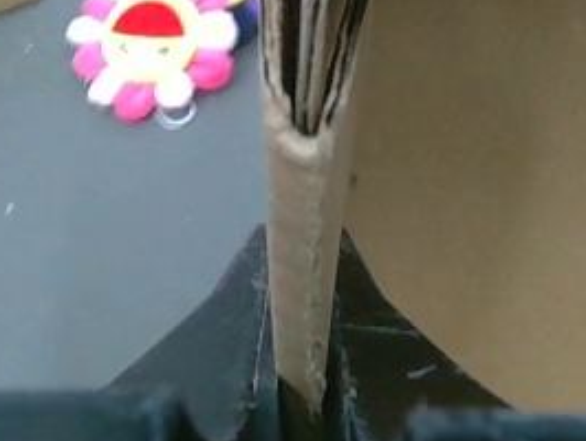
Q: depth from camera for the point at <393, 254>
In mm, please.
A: 173 mm from the camera.
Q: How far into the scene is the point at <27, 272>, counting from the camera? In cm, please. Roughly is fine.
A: Close to 30 cm.
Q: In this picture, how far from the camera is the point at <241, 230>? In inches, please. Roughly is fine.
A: Estimated at 12 in.
